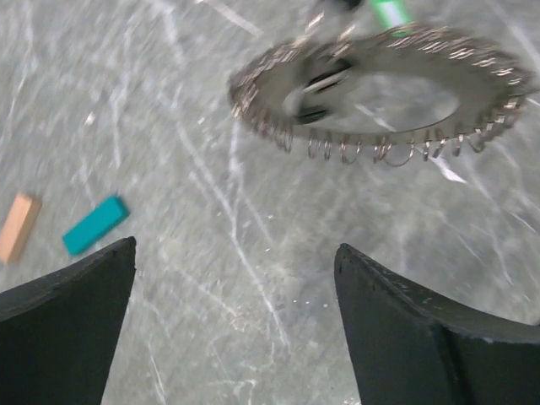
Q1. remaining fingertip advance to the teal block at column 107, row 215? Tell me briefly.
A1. 14.3 cm or so.

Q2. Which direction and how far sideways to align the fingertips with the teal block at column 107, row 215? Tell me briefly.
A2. Close to 14.0 cm left.

